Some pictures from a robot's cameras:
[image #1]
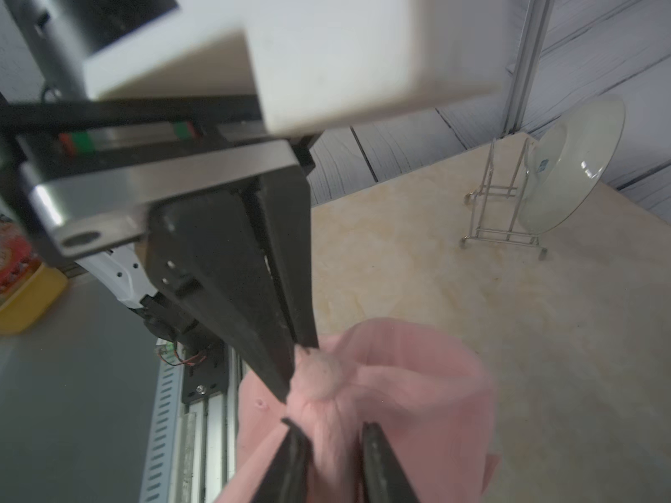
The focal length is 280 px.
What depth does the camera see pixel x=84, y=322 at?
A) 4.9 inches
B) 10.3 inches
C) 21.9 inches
C
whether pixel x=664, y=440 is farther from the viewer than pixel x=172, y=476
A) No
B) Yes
A
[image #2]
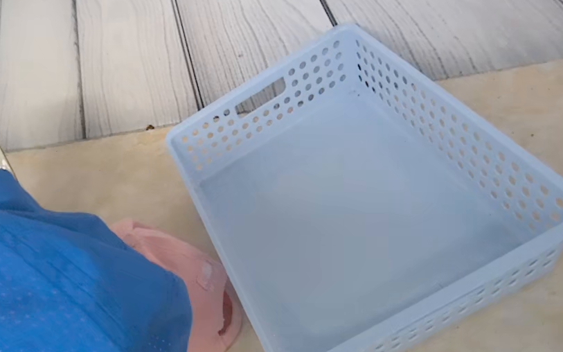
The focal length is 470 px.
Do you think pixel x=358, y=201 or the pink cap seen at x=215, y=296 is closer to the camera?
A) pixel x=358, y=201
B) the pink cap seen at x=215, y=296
B
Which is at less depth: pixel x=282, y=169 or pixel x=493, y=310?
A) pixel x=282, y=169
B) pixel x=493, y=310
B
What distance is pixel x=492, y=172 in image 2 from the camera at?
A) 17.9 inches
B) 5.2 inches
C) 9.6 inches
A
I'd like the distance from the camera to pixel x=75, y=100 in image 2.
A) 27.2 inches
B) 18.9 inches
A
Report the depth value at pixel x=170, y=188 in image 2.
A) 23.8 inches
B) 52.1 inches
A
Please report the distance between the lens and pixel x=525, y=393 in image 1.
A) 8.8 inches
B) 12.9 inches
B
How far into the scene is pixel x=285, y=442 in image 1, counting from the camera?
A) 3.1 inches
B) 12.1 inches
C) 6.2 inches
A
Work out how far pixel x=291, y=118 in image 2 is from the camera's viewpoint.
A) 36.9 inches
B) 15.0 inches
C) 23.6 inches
C
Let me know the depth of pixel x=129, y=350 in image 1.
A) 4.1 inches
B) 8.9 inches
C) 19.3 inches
C
